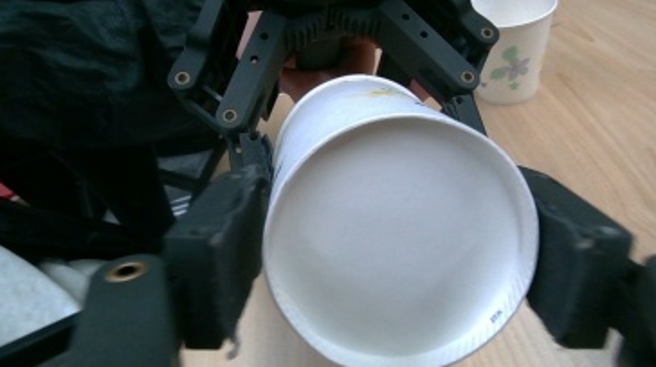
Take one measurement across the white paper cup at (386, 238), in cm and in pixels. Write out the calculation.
Physical span ≈ 5.2 cm
Edges: (319, 350), (456, 122)
Apparent span = √((456 - 319)² + (350 - 122)²) = 266 px
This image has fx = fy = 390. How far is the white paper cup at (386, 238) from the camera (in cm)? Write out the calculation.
Distance from the camera = focal length · physical span / apparent span = 390 · 5.2 / 266 = 7.6 cm
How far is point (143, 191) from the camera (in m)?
0.435
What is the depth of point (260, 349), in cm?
24.6
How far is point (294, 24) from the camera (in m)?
0.156
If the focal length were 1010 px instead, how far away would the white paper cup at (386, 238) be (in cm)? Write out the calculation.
Distance from the camera = focal length · physical span / apparent span = 1010 · 5.2 / 266 = 19.7 cm
